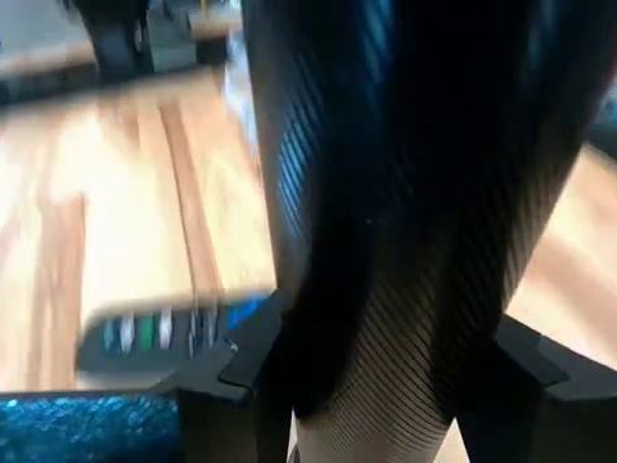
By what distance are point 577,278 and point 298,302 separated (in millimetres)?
242

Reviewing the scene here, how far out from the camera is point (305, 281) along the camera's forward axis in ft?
0.219

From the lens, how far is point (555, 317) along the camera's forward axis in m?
0.229

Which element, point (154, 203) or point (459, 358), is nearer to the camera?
point (459, 358)

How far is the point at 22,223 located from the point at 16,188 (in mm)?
54

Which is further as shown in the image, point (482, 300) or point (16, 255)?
point (16, 255)

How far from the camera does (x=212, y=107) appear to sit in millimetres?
439

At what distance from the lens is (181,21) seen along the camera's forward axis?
541 millimetres

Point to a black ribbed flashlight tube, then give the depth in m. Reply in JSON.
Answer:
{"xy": [417, 219], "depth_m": 0.052}

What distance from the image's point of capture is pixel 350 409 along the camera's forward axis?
79mm

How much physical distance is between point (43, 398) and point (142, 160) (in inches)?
14.85

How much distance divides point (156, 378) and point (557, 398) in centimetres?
19.4

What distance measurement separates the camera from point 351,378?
0.073m

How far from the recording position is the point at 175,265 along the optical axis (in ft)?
0.936

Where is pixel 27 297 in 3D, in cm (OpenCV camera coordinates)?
(-18.2, 4.3, 27.7)

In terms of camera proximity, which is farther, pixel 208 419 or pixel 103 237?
pixel 103 237

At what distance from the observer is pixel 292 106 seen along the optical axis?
0.051 meters

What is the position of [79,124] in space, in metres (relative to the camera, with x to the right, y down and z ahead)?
(-0.235, -0.110, 0.437)
